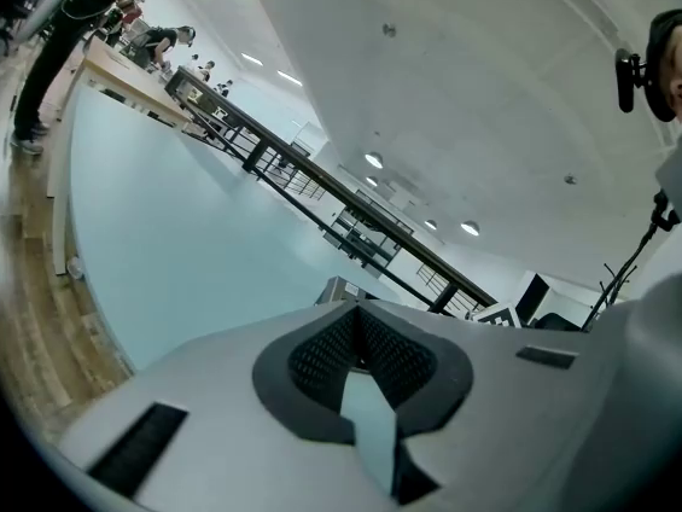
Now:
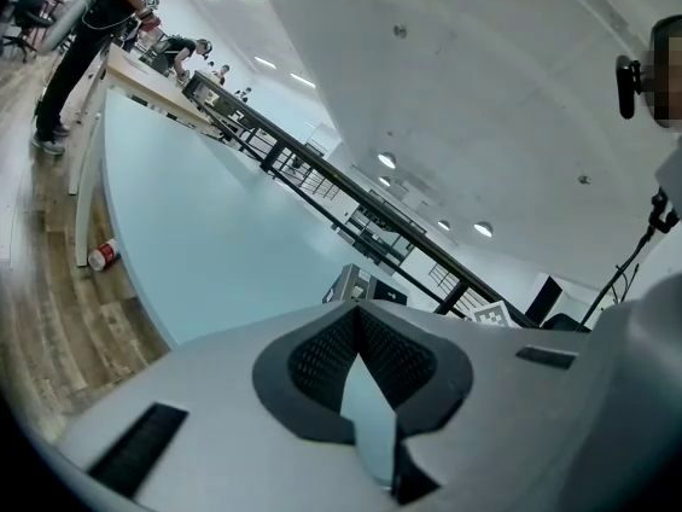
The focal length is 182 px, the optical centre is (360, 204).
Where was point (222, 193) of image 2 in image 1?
[200, 196]
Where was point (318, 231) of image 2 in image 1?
[303, 234]
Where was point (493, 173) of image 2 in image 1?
[479, 173]
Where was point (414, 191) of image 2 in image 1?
[401, 191]
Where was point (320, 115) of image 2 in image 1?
[307, 114]
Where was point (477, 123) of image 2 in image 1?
[464, 124]
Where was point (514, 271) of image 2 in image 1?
[501, 268]
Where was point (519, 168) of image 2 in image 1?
[505, 168]
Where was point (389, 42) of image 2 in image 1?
[377, 42]
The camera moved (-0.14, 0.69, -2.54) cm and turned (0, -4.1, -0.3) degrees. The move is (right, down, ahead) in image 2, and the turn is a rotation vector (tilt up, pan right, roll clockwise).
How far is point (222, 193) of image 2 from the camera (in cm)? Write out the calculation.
In image 1: (200, 196)
Lens distortion: too large to triangulate
Estimated depth ~ 41.5 cm
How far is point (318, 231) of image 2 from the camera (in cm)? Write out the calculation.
In image 1: (303, 234)
Lens distortion: small
Without the rotation = (303, 234) rotated by (0, 4.1, 0.3) degrees = (317, 233)
Shift in y = 233 - 231 = 2 px, too small to triangulate
Estimated depth ~ 75.3 cm
